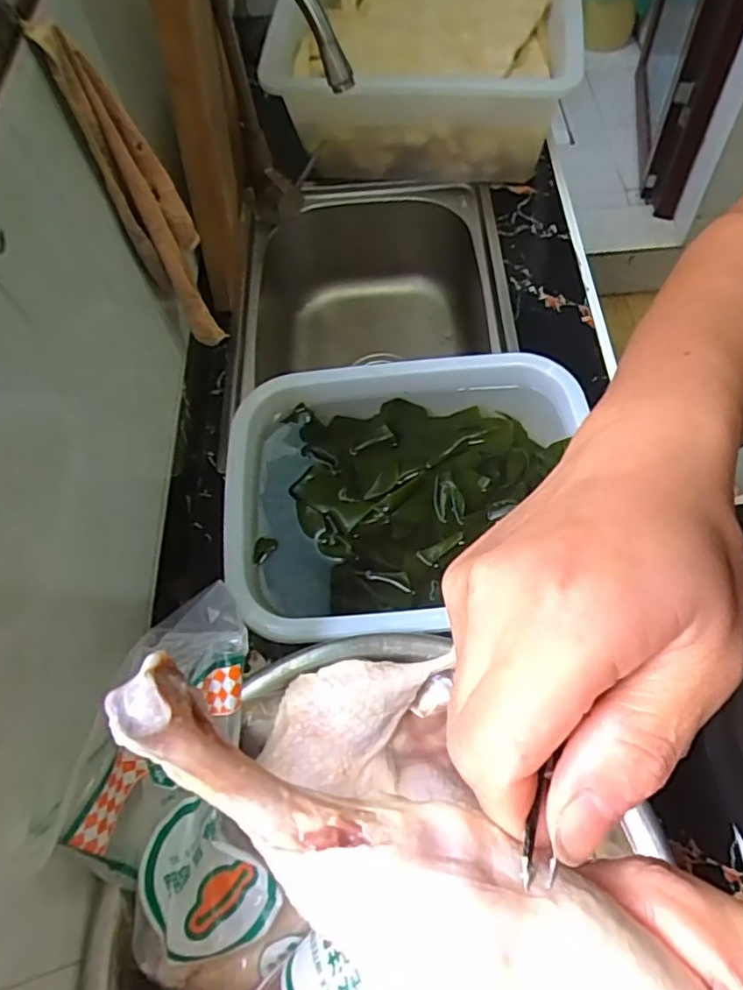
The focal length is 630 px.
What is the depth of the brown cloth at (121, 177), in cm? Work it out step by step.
Edge pixels: (57, 27), (218, 344)
Real size ~ 29.4 cm
Size in the image = sqrt((218 - 57)**2 + (344 - 27)**2) = 356 px
Distance = focal length * real size / size in the image = 630 * 29.4 / 356 = 52.0 cm
